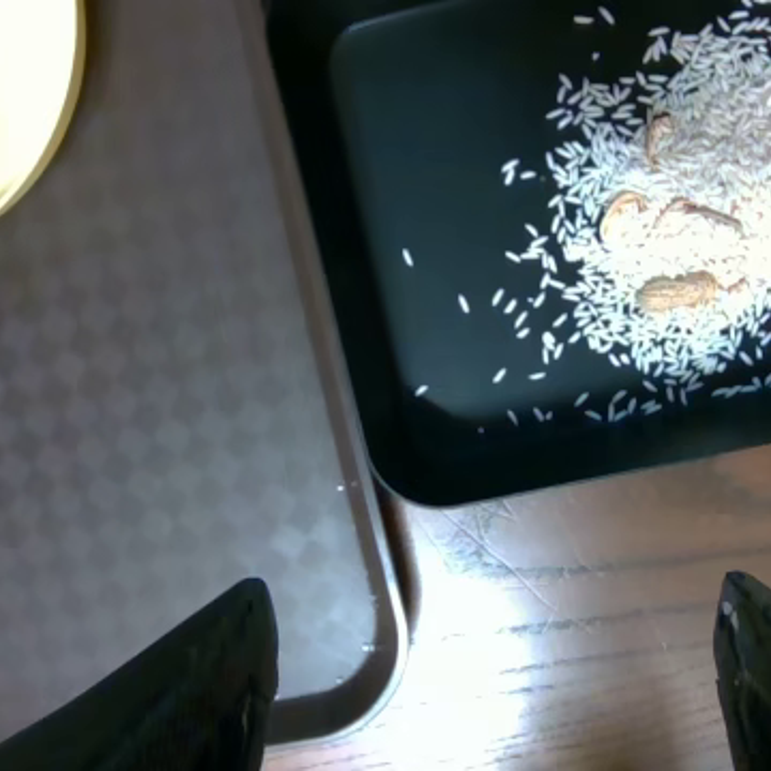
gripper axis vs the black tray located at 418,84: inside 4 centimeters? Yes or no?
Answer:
no
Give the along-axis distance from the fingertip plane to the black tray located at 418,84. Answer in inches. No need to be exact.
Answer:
~8 inches
